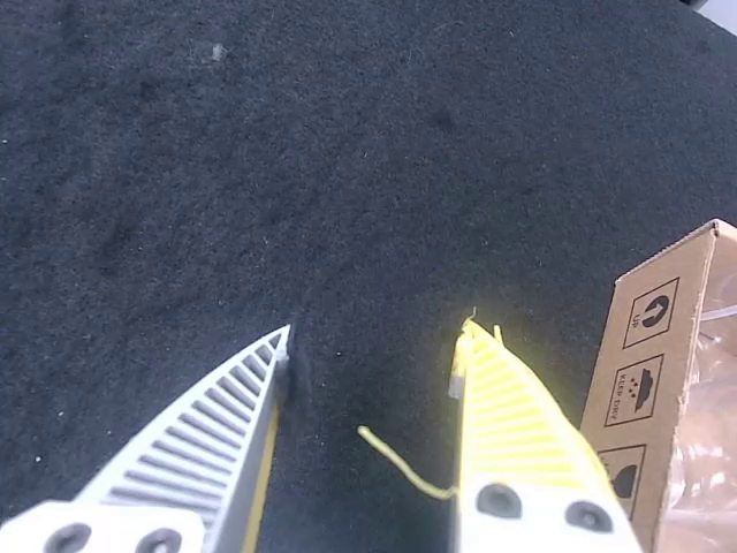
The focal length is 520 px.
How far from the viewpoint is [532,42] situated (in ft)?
0.94

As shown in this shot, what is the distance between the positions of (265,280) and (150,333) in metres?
0.04

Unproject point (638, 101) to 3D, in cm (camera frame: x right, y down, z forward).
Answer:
(15.5, -9.2, 28.8)

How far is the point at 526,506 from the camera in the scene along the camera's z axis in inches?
2.96

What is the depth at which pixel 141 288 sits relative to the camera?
18.4cm

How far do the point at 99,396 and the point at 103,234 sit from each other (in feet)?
0.19

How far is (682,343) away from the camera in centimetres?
16.7

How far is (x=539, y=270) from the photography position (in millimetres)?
224

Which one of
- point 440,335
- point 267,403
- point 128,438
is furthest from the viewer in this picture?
point 440,335

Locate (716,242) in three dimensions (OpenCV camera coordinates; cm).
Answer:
(12.0, -0.9, 17.5)

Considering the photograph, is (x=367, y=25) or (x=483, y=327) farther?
(x=367, y=25)

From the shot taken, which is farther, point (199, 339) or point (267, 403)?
point (199, 339)

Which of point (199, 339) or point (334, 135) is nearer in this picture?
point (199, 339)

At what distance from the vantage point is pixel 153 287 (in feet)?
0.61

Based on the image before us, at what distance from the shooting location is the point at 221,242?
197 millimetres

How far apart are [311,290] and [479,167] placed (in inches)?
3.97

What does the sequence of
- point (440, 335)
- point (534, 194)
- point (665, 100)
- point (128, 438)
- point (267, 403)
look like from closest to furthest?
point (267, 403) → point (128, 438) → point (440, 335) → point (534, 194) → point (665, 100)

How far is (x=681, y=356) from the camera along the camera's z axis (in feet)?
0.54

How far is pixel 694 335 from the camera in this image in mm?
164

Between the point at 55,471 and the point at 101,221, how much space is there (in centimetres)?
8.5

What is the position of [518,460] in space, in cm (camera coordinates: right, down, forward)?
(2.7, 3.2, 8.8)

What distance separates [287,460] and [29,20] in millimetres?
208

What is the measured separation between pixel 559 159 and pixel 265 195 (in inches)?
5.62
